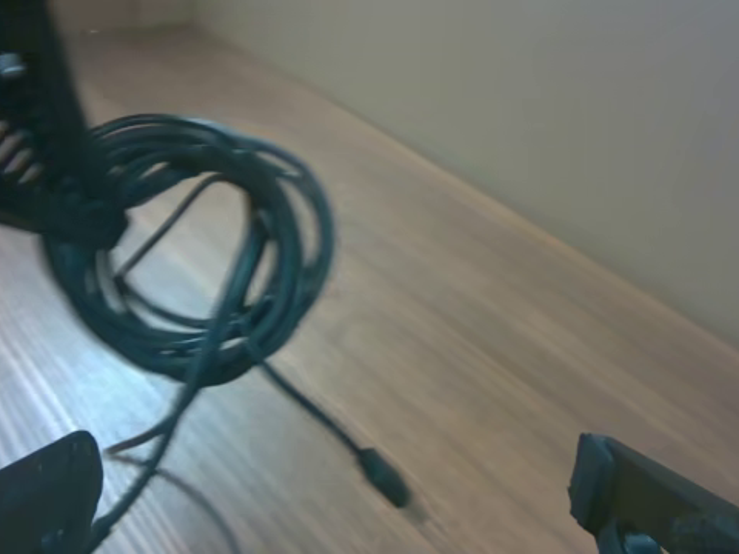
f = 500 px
> how far the black plug at (x=382, y=474) from gripper fingers
A) 7.0cm
B) 17.2cm
C) 11.0cm
D) 26.8cm
D
